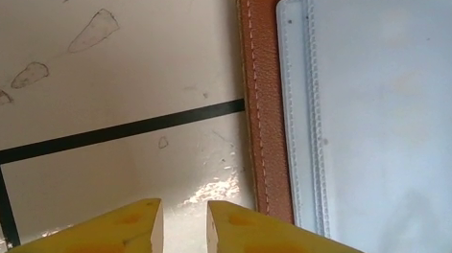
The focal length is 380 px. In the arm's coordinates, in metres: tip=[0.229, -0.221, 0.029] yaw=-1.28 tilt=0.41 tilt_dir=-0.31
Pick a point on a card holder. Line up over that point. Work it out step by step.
Card holder: at (383, 70)
Where the gripper would land: (166, 182)
Offset right in the image: about 0.064 m
Offset up in the image: about 0.034 m
Image right, in the arm's axes = (cos(yaw), sin(yaw)) = (cos(-1.28), sin(-1.28)) = (0.287, -0.958)
Image up, in the arm's axes = (-sin(yaw), cos(yaw)) = (0.958, 0.287)
Move = offset right * image right + offset up * image up = 0.064 * (0.287, -0.958) + 0.034 * (0.958, 0.287) = (0.051, -0.052) m
Goal = tip + move = (0.229, -0.221) + (0.051, -0.052) = (0.280, -0.273) m
Length of the move = sqrt(0.051^2 + (-0.052)^2) = 0.073 m
Lined up to begin with (within 0.02 m)? 0.073 >= 0.02, so no
